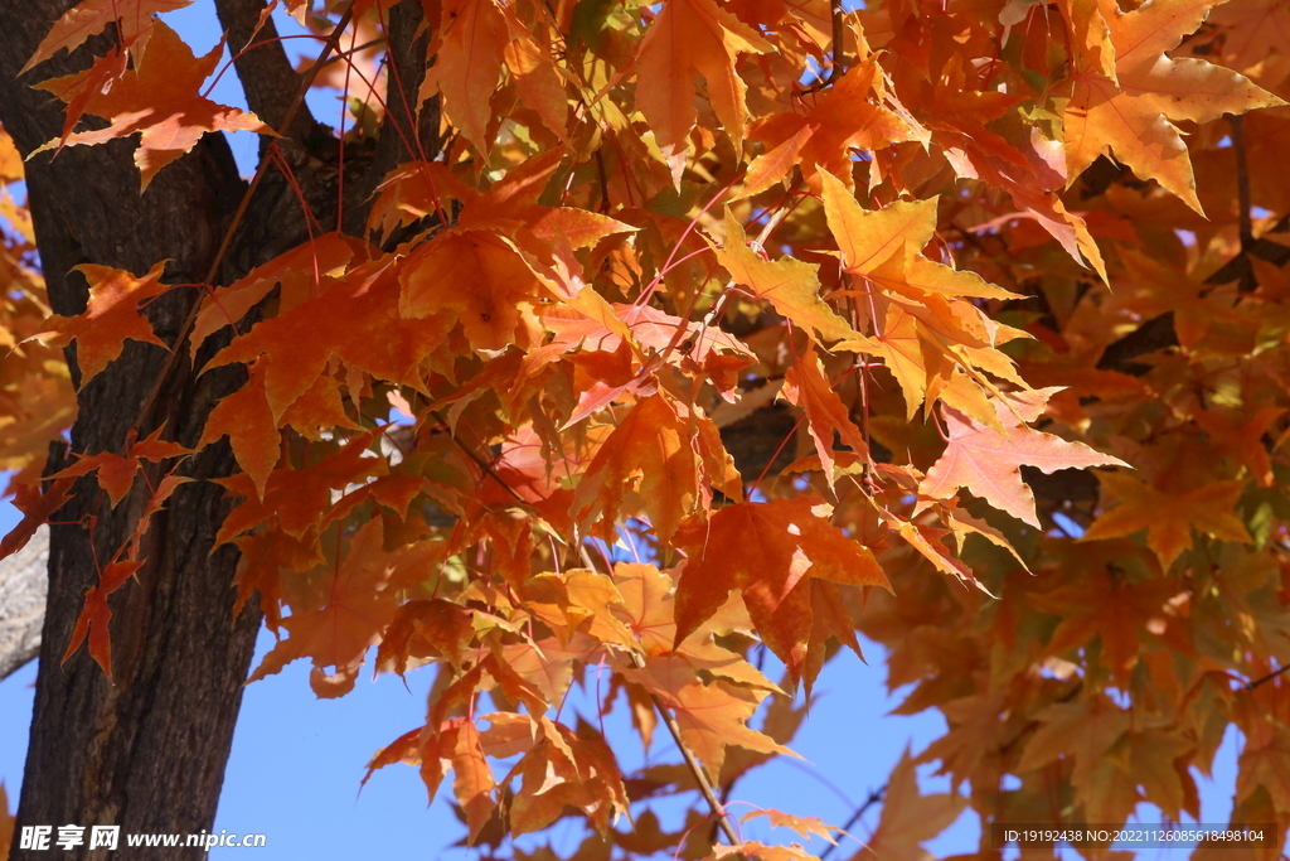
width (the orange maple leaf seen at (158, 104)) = 3.7 inches
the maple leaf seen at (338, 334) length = 3.8 inches
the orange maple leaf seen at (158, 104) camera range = 24.9 inches
